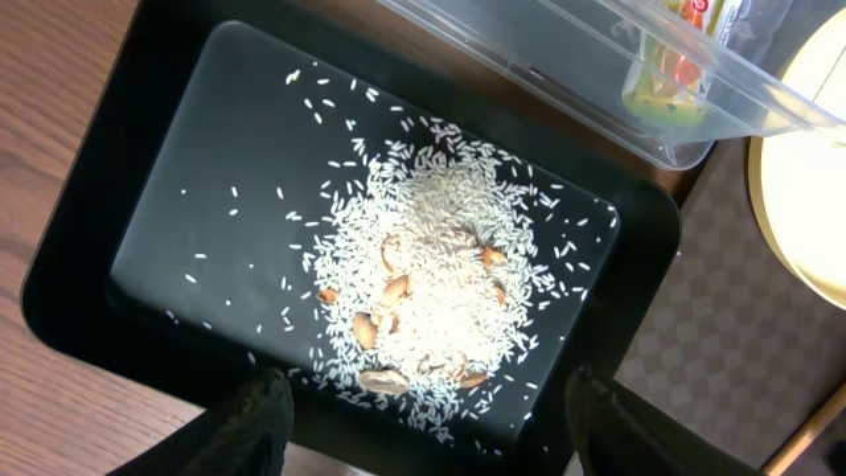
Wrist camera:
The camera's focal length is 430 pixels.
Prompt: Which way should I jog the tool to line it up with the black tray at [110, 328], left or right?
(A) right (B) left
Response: (B) left

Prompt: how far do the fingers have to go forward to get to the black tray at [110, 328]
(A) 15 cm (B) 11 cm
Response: (B) 11 cm

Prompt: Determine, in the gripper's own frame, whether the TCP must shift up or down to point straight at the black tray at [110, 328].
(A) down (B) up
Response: (A) down

